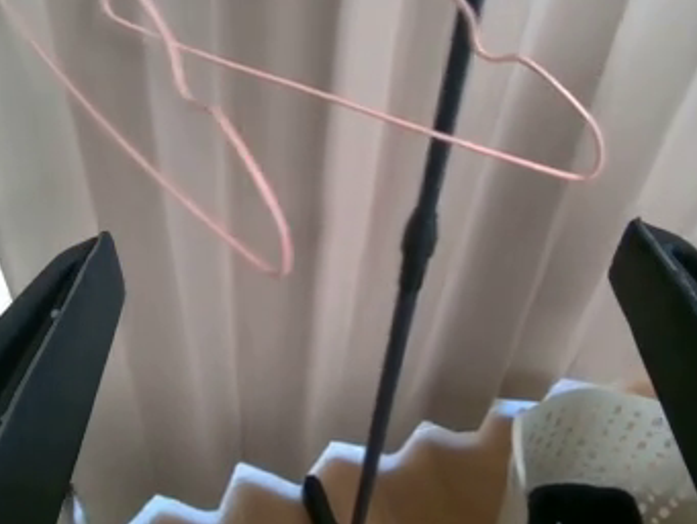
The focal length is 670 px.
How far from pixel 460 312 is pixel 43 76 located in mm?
785

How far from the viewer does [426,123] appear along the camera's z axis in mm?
872

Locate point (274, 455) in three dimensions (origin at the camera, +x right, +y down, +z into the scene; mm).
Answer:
(-141, 365, 1258)

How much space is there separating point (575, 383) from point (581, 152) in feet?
2.342

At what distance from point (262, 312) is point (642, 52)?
62.9cm

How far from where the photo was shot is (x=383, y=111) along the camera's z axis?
867 millimetres

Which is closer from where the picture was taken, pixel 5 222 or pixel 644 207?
pixel 5 222

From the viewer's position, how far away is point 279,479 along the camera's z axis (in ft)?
4.317

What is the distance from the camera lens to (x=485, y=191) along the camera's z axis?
3.230 feet

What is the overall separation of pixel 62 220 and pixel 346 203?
1.165ft

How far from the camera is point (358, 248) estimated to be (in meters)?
1.015

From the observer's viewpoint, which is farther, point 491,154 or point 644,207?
point 644,207

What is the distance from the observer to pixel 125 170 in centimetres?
73.4

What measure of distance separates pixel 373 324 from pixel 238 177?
41.9 centimetres

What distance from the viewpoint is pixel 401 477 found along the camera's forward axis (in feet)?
4.480

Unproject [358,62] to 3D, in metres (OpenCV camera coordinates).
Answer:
(0.010, -0.221, 0.749)

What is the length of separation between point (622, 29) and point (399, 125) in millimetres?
297

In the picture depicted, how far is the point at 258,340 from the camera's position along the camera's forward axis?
1.041 m

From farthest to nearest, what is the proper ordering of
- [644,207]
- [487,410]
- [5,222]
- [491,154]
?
[487,410] → [644,207] → [491,154] → [5,222]

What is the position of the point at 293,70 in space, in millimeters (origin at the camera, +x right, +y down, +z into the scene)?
(-62, -210, 737)

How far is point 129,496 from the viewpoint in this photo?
1142 mm

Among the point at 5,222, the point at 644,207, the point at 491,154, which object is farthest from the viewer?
the point at 644,207

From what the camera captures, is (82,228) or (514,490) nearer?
(82,228)
